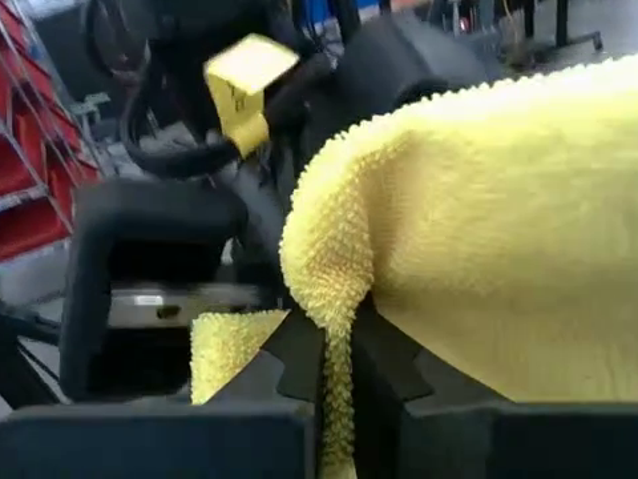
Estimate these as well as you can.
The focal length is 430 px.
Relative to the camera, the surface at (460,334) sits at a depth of 93 millimetres.
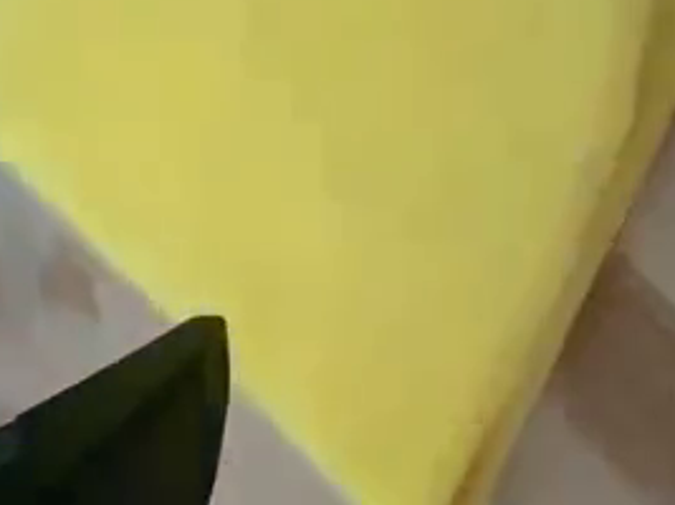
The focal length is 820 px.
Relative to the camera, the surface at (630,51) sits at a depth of 132 millimetres.
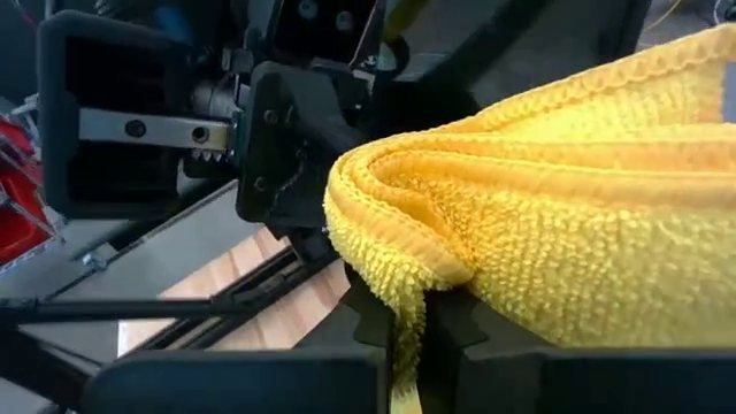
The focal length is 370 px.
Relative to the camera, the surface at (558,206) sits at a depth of 86 millimetres.
